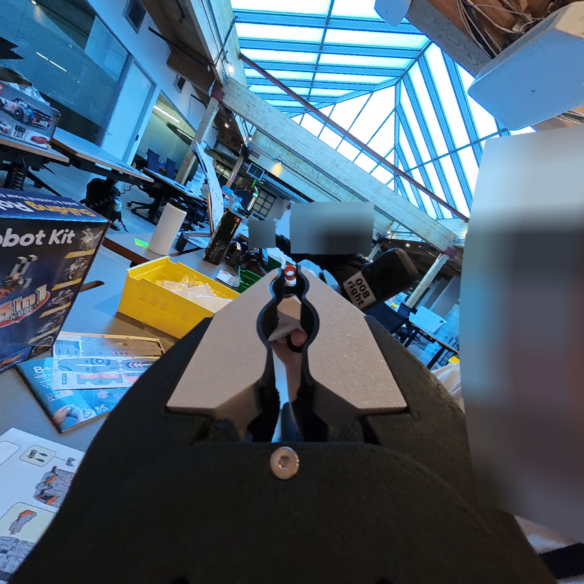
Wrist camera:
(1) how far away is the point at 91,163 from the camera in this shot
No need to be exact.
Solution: That's 2.1 m.
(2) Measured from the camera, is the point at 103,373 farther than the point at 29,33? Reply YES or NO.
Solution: NO.
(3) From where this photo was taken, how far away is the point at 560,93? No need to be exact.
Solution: Close to 1.5 m.
